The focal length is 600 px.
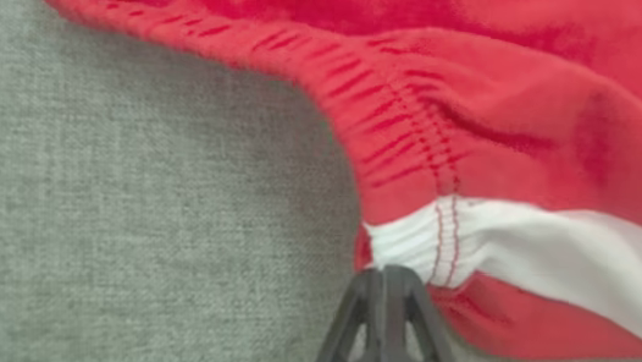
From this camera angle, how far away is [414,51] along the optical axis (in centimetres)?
12.9

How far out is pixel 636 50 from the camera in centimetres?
14.7

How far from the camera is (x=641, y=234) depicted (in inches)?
5.03

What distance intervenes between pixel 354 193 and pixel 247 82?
3.7 centimetres

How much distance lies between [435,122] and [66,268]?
0.246ft

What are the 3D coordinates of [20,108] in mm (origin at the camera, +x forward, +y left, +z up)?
(127, 60, 14)

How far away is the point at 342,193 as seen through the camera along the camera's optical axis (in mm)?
139

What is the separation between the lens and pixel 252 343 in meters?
0.116

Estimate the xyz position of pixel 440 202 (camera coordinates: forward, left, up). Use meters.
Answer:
(0.114, -0.023, -0.004)

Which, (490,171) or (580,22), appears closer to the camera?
(490,171)

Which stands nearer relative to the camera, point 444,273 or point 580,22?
point 444,273

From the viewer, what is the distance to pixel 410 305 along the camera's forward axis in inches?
3.90

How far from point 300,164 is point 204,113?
24 mm

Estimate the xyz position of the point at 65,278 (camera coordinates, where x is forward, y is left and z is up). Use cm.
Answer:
(11.2, 4.7, -1.8)

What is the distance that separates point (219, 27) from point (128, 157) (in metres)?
0.034

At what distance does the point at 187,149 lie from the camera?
0.133 m

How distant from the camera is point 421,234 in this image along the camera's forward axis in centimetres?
11.2

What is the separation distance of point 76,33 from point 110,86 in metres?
0.015

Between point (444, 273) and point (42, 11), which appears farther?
point (42, 11)

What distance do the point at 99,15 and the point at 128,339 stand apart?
0.227ft

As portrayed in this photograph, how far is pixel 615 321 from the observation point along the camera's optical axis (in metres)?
0.131
